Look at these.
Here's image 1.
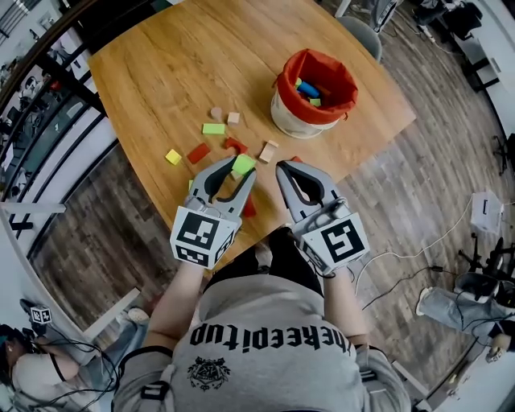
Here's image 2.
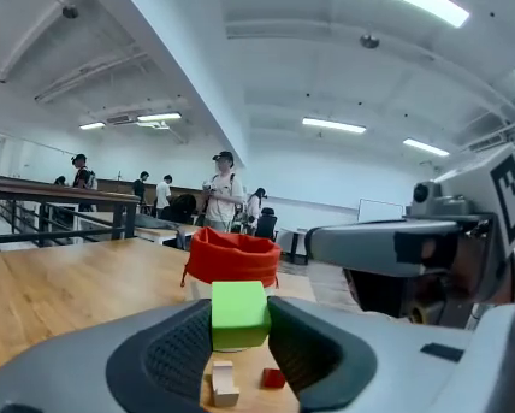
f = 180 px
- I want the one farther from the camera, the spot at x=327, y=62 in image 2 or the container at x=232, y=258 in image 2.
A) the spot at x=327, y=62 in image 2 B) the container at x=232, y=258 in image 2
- A
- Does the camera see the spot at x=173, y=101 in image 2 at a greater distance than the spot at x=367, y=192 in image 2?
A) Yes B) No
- B
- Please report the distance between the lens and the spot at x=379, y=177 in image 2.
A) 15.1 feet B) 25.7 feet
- A
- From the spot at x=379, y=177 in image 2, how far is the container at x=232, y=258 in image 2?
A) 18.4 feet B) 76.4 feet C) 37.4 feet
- A
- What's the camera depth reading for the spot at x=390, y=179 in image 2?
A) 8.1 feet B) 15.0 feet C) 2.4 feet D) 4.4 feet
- B
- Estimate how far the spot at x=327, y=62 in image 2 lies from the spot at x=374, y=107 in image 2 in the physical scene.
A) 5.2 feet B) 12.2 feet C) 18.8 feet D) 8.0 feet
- A
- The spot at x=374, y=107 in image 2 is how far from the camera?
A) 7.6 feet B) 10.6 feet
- B
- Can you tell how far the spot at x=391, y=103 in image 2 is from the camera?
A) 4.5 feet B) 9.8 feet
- B
